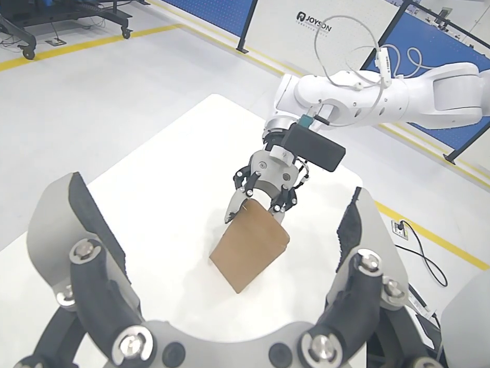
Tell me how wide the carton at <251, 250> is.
Roughly 8.1 cm.
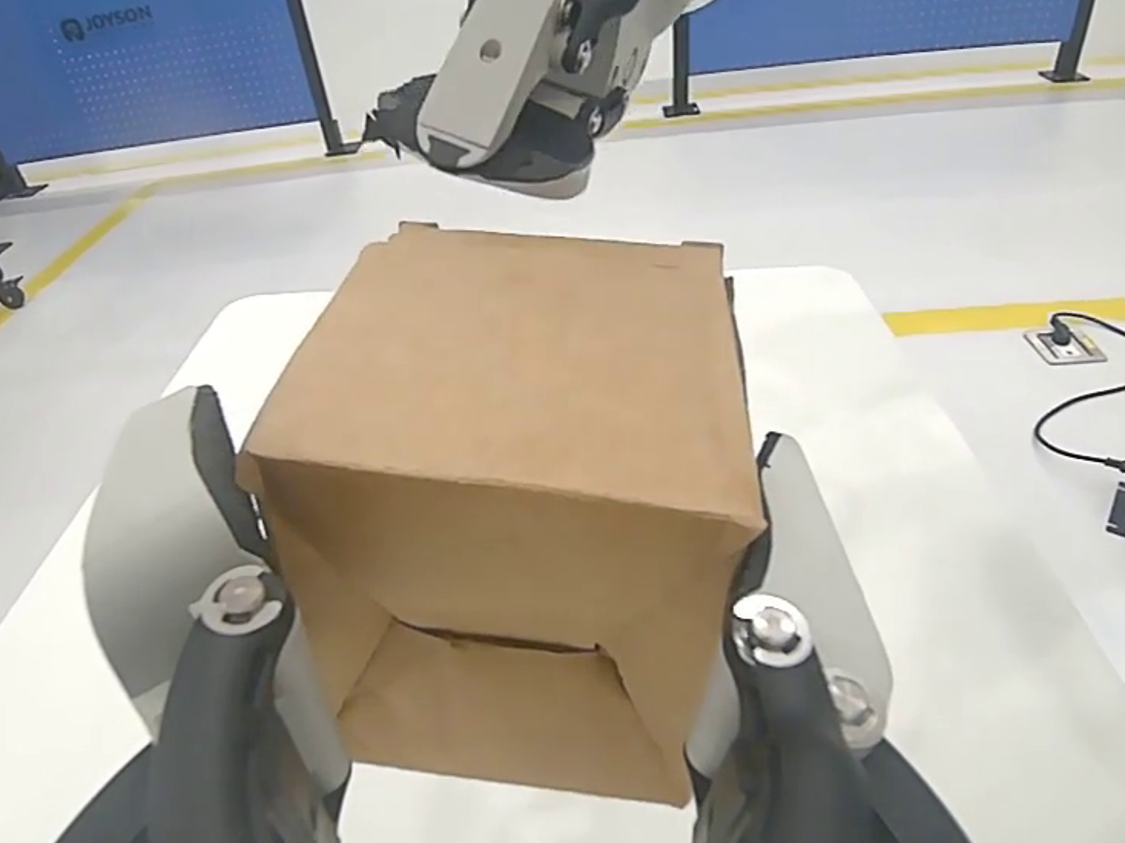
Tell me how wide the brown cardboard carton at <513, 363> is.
Roughly 7.5 cm.
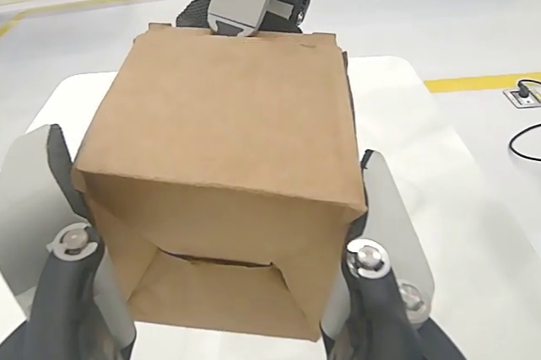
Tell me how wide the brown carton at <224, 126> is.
Roughly 7.8 cm.
